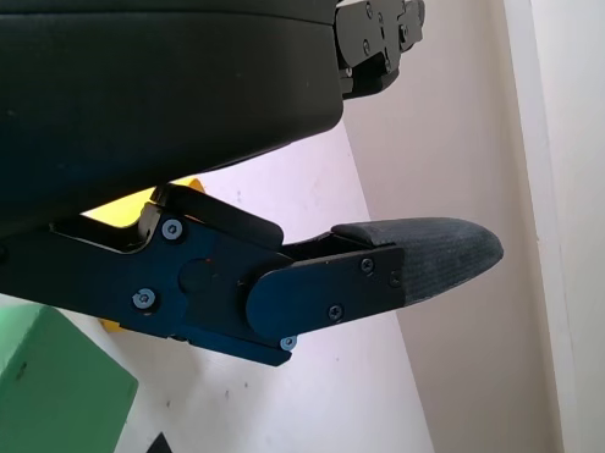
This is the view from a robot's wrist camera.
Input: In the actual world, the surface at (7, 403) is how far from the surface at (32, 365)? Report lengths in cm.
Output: 1.0 centimetres
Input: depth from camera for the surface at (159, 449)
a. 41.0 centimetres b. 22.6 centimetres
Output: b
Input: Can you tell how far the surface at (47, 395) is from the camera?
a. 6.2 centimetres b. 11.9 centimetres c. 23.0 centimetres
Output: b
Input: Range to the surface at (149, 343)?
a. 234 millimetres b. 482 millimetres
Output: a
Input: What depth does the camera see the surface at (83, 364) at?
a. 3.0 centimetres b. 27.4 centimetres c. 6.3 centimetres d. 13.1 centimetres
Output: d
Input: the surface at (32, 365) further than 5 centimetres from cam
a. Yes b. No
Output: a
